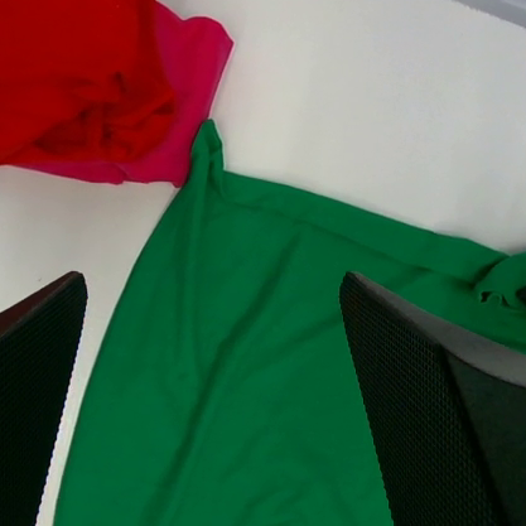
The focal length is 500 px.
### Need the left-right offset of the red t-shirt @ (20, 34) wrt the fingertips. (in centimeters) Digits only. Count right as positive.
-14.2

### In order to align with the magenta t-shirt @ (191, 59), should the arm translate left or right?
left

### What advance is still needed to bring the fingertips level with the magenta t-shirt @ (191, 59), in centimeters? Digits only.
31.1

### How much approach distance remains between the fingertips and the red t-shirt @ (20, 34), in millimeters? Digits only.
256

